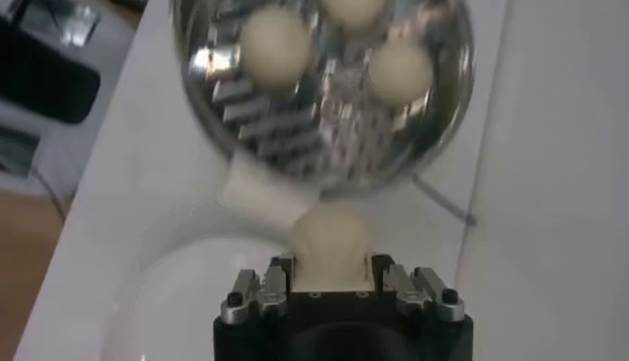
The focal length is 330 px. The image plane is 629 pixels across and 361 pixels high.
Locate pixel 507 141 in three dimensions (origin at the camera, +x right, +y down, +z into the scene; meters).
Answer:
(0.339, -0.069, 0.570)

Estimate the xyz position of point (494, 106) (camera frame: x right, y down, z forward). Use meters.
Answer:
(0.332, -0.136, 0.600)

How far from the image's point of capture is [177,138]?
0.46 meters

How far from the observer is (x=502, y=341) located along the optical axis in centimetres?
45.5

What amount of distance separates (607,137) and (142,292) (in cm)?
63.0

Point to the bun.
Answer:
(331, 236)

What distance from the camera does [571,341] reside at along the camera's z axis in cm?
37.6

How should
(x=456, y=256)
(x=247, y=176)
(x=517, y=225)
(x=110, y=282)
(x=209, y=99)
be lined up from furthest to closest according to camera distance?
1. (x=456, y=256)
2. (x=517, y=225)
3. (x=110, y=282)
4. (x=209, y=99)
5. (x=247, y=176)

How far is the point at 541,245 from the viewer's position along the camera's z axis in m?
0.45

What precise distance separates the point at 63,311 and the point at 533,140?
715 mm

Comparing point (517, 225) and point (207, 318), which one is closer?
point (207, 318)

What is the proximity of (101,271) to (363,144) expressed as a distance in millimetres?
374

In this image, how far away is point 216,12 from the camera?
0.35 m

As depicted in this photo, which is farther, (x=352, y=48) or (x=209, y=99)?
(x=352, y=48)

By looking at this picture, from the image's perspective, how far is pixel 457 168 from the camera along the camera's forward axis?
575 mm

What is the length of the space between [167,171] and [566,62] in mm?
625

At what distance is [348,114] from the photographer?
0.37 metres

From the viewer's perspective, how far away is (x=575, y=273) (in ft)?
1.29
